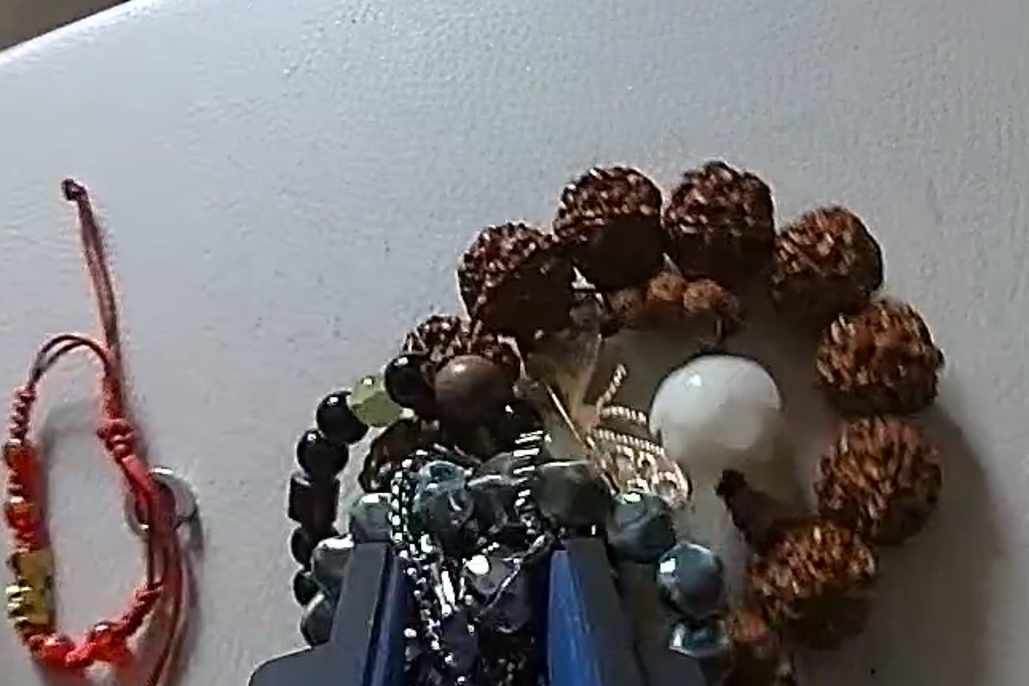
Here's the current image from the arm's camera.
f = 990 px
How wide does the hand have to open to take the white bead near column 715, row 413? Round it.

2 cm

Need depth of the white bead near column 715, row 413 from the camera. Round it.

13 cm

